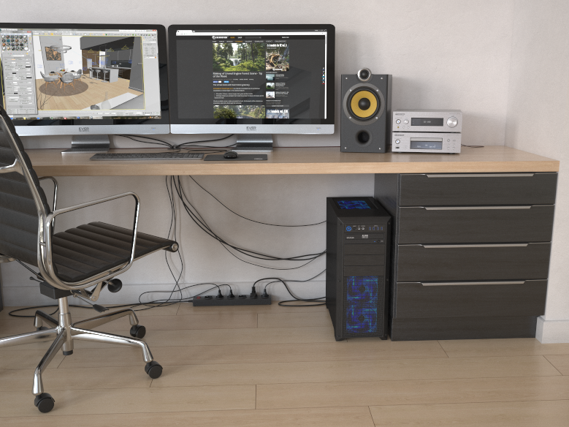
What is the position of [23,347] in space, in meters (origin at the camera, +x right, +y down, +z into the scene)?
(-1.06, 0.54, 2.64)

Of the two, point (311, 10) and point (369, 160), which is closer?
point (369, 160)

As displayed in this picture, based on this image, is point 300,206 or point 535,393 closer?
point 535,393

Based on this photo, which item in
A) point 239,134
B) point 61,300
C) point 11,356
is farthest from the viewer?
point 239,134

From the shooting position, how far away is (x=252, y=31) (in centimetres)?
280

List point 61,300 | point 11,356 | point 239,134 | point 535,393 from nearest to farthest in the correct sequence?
1. point 535,393
2. point 61,300
3. point 11,356
4. point 239,134

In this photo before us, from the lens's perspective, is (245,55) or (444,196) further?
(245,55)

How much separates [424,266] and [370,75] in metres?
0.82

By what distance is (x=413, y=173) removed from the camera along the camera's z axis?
8.19 feet

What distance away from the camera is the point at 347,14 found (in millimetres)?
2926

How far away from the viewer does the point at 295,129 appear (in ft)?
9.30

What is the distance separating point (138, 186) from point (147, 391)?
3.64 feet

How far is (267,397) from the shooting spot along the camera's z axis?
2.20 metres

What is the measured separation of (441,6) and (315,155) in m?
0.93

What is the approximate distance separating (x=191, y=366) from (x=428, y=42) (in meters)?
1.77

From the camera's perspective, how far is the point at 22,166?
199cm

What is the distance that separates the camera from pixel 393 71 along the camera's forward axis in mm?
2983

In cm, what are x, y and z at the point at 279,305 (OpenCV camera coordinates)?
(-2, 44, 311)

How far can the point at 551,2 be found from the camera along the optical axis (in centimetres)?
256

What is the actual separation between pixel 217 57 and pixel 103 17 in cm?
54

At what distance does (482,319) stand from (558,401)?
1.83 ft

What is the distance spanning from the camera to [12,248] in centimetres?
225

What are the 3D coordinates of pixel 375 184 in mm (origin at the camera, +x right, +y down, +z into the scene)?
(422, -134, 3009)
